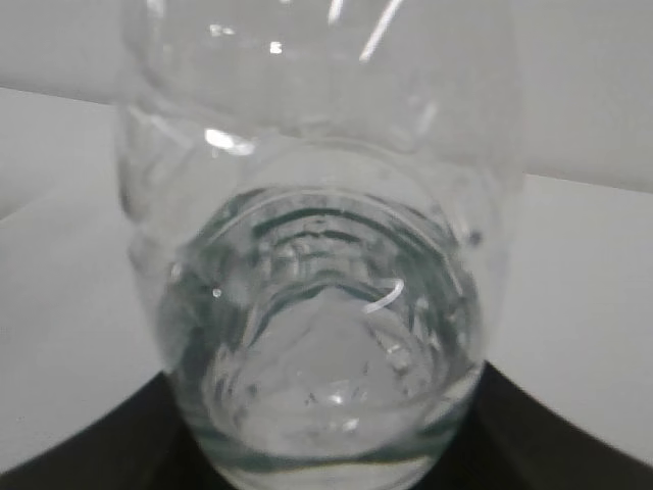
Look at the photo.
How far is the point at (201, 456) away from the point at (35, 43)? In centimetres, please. 58.6 cm
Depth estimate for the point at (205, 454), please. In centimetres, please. 8.8 cm
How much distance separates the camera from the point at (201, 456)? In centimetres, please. 8.6 cm
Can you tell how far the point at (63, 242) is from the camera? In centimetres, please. 34.9 cm
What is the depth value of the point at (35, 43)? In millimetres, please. 537 mm
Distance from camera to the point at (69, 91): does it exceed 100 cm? no
